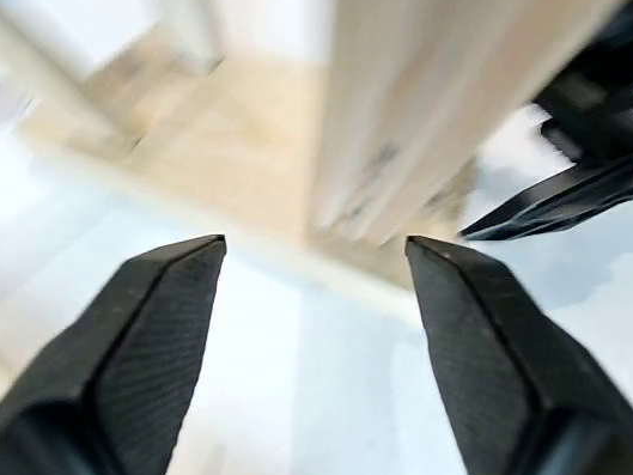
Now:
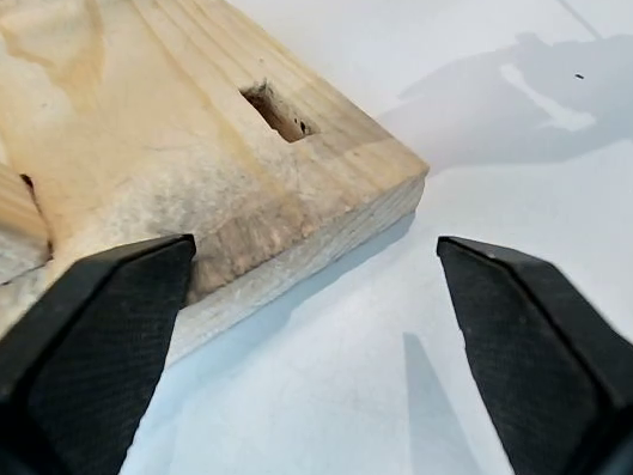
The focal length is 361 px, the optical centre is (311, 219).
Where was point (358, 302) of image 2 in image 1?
hidden
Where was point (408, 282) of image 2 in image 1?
hidden
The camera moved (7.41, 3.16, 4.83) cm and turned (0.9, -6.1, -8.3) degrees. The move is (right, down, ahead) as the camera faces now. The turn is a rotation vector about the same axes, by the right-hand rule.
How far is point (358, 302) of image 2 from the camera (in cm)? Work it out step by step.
Same point in image 1: hidden, so can't triangulate
Depth ≈ 11.8 cm
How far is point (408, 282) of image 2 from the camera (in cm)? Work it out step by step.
Same point in image 1: hidden, so can't triangulate
Depth ≈ 12.3 cm
